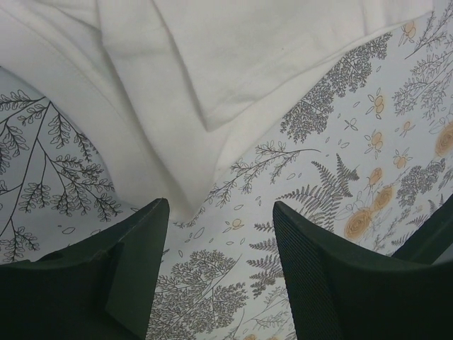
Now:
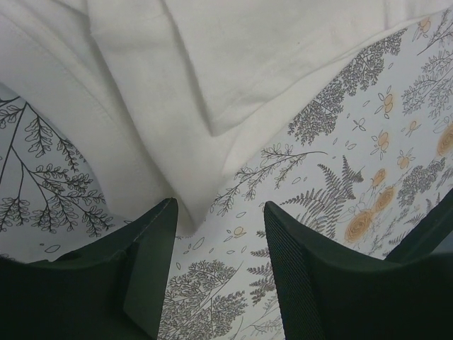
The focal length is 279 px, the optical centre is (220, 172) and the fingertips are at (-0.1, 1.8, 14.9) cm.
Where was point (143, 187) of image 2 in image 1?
[147, 176]
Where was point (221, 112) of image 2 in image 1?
[214, 110]
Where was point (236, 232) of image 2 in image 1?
[234, 224]
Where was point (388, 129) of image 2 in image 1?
[381, 129]
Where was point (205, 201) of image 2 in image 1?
[202, 192]
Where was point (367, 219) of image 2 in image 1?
[366, 218]
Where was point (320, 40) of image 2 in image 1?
[303, 46]
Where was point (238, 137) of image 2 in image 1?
[231, 132]
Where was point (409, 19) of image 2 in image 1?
[387, 26]
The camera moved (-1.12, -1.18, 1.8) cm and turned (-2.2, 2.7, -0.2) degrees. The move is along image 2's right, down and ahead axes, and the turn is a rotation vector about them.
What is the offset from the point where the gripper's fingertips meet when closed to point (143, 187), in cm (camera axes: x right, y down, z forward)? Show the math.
Match in image 1: (147, 176)
Lens distortion: small
With the camera's turn undone = (147, 176) rotated by (2.2, -2.7, 0.2) degrees = (133, 165)
Disparity in y = 165 - 187 = -22 px
Pixels from centre = 165 - 172 = -7 px
Depth = (focal length * move down - pixels from centre * move ahead) / disparity = (279 * (-1.18) - (-7) * 1.8) / (-22) = (-329.22 - (-12.6)) / (-22) = -316.62 / (-22) = 14.4 cm
Right of the camera = (x - centre x) * depth / focal length = (143 - 220) * 14.4 / 279 = -4.0 cm
Down from the camera = (y - centre y) * depth / focal length = (187 - 172) * 14.4 / 279 = 0.8 cm
From the fingertips = (right, down, depth) - fingertips = (-4.0, 0.8, 14.4) - (-0.1, 1.8, 14.9) = (-3.9, -1.0, -0.5) cm
Would the fingertips close on that exact spot? maybe
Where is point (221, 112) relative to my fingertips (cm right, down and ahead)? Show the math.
Match in image 1: (214, 110)
Lens distortion: small
With the camera's turn undone = (214, 110) rotated by (2.2, -2.7, 0.2) degrees = (201, 98)
Disparity in x = 201 - 221 = -20 px
Pixels from centre = 201 - 220 = -19 px
Depth = (focal length * move right - pixels from centre * move ahead) / disparity = (279 * (-1.12) - (-19) * 1.8) / (-20) = (-312.48 - (-34.2)) / (-20) = -278.28 / (-20) = 13.9 cm
Right of the camera = (x - centre x) * depth / focal length = (221 - 220) * 13.9 / 279 = 0.0 cm
Down from the camera = (y - centre y) * depth / focal length = (112 - 172) * 13.9 / 279 = -3.0 cm
From the fingertips = (right, down, depth) - fingertips = (0.0, -3.0, 13.9) - (-0.1, 1.8, 14.9) = (0.1, -4.8, -1.0) cm
Would the fingertips close on that exact spot? no
